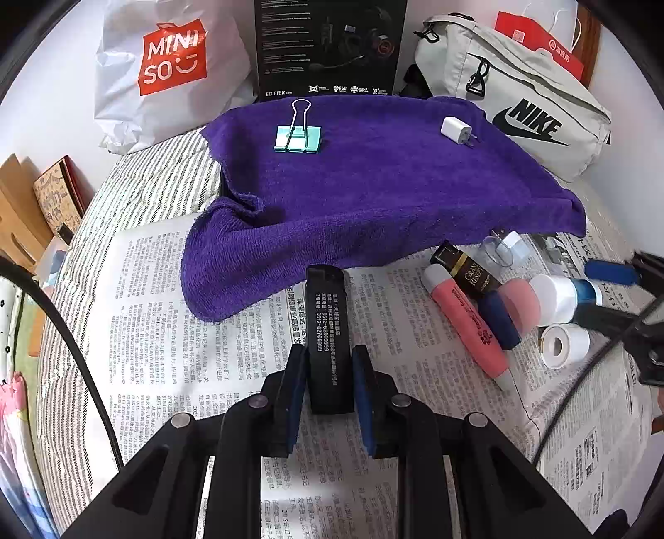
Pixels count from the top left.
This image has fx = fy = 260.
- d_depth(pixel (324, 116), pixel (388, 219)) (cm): 10.8
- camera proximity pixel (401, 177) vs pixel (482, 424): pixel (482, 424)
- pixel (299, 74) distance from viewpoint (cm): 26.9
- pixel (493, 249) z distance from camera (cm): 15.8
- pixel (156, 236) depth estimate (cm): 16.0
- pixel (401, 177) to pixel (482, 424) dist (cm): 19.4
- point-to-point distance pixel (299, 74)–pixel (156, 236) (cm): 30.4
